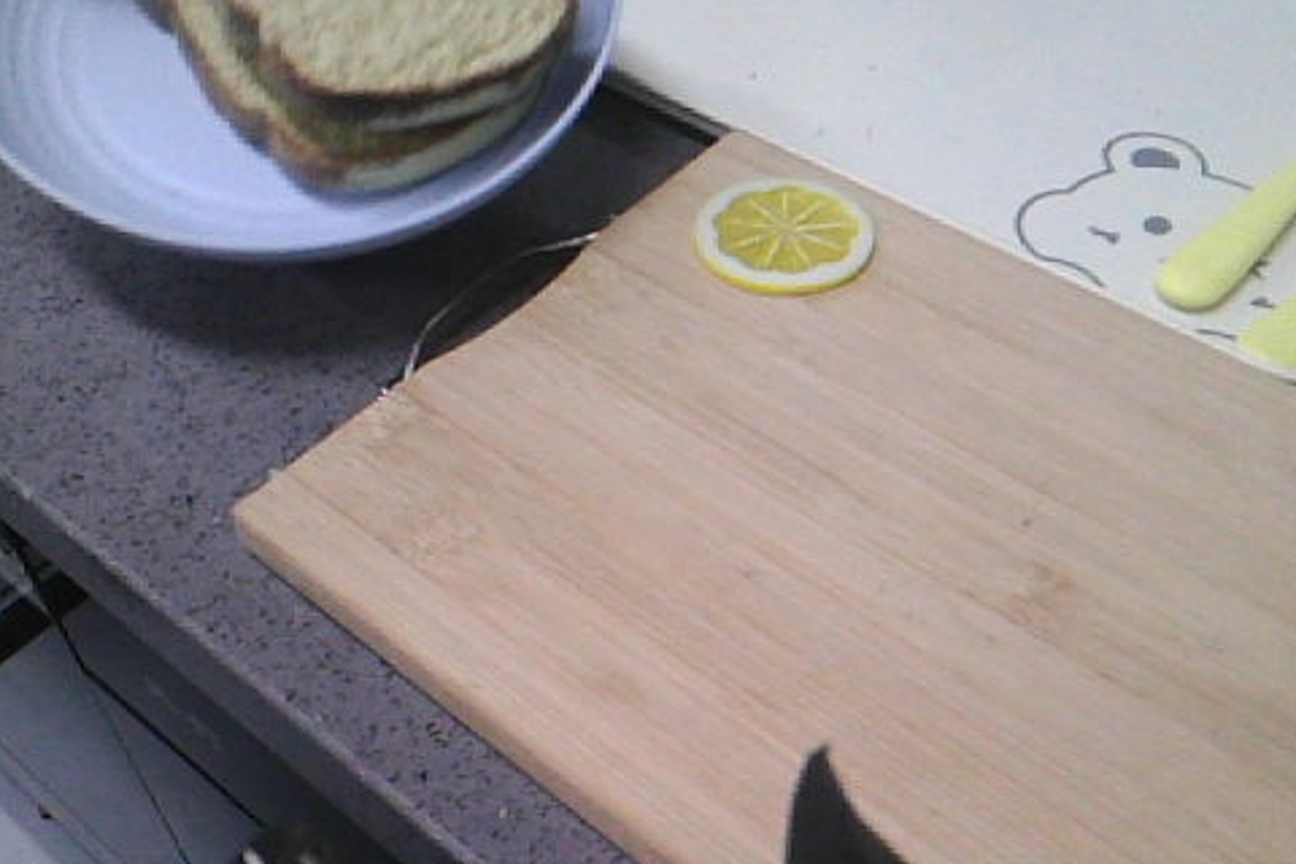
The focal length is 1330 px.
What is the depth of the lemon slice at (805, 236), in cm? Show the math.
Physical size ≈ 5.8 cm
Opposite edges: (695, 236), (873, 236)
Size in pixels = 873 - 695 = 178 px
Depth = focal length × physical size / size in pixels = 1330 × 5.8 / 178 = 43.3 cm
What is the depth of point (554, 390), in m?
0.400
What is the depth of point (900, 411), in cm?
39.0
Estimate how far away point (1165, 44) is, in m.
0.530
